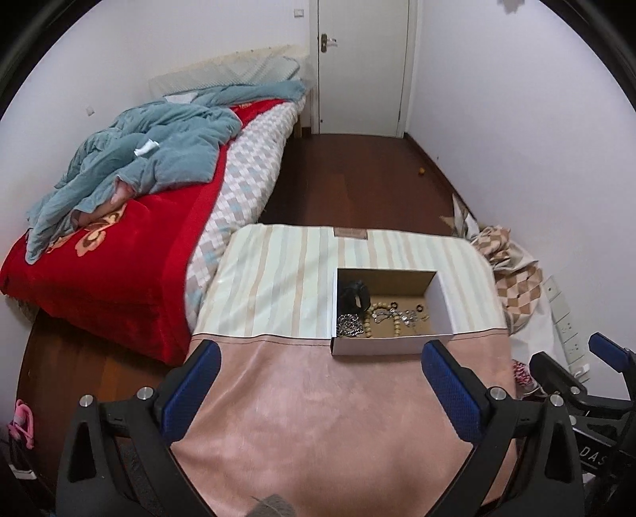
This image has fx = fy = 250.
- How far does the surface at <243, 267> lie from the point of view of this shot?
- That's 46.8 centimeters.
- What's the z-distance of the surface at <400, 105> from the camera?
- Maybe 187.9 centimeters.
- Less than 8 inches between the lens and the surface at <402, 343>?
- No
